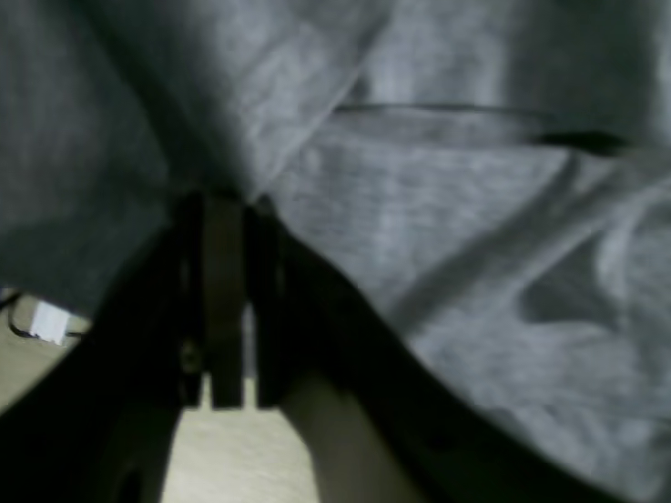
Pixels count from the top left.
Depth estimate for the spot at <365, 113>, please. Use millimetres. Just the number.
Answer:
165
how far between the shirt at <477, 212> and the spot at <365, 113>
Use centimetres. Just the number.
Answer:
4.9
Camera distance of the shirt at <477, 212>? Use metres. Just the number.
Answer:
0.176
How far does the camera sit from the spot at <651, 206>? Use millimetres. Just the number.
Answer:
184
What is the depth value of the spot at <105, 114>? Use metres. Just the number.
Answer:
0.130
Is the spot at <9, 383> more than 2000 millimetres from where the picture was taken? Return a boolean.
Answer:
False
